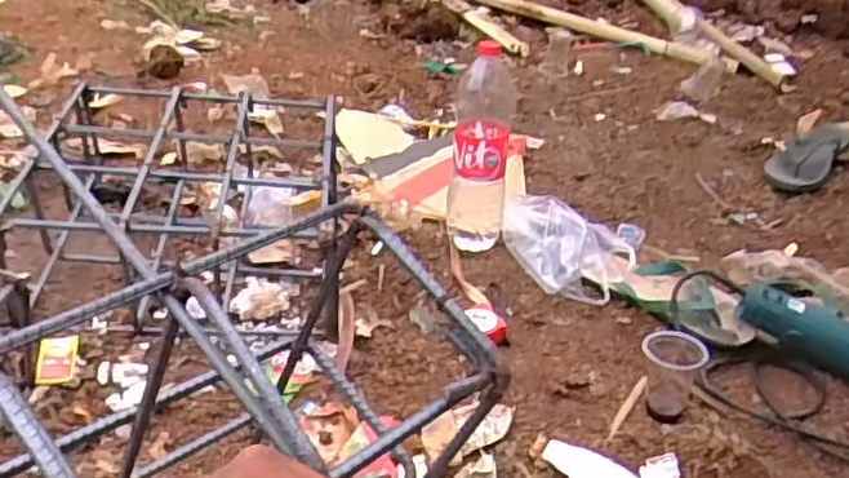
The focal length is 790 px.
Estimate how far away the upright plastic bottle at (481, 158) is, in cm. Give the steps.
Edges: (490, 39), (474, 252)
Real size ≈ 31.4 cm
Size in pixels = √((490 - 474)² + (252 - 39)²) = 214 px
Depth = focal length · real size / size in pixels = 790 · 31.4 / 214 = 115.9 cm
